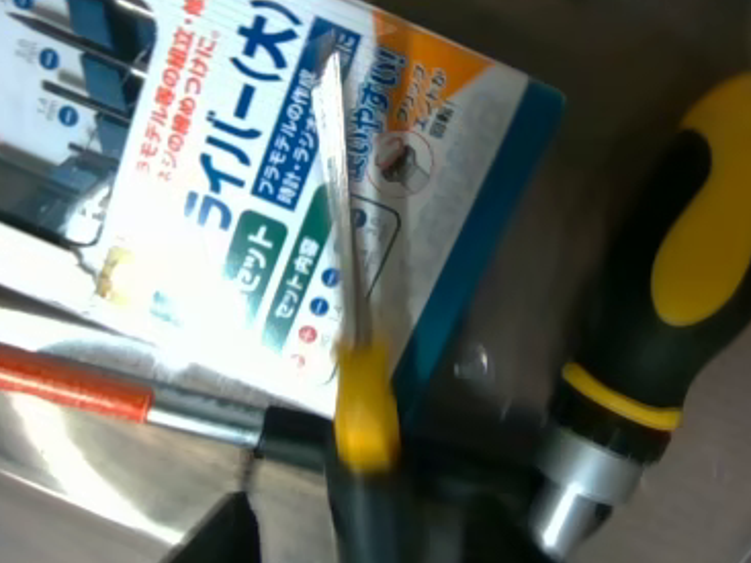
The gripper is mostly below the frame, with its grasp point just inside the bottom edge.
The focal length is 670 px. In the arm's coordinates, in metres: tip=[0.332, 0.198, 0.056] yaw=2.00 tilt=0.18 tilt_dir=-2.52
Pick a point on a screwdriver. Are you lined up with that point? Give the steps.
Screwdriver: pixel (707, 234)
Spot straight below the gripper: (364, 439)
Offset right in the picture ≈ 0.063 m
Offset up in the picture ≈ 0.041 m
Picture right, in the arm's axes = (cos(yaw), sin(yaw)) = (cos(2.00), sin(2.00)) = (-0.416, 0.909)
Picture up, in the arm's axes = (-sin(yaw), cos(yaw)) = (-0.909, -0.416)
Move = offset right · picture right + offset up · picture up = 0.063 · (-0.416, 0.909) + 0.041 · (-0.909, -0.416) = (-0.063, 0.040) m
New position = tip + move = (0.332, 0.198) + (-0.063, 0.040) = (0.269, 0.238) m
Length of the move = √((-0.063)² + 0.040²) = 0.075 m
Lined up (within 0.02 m)? 0.075 ≥ 0.02, so no
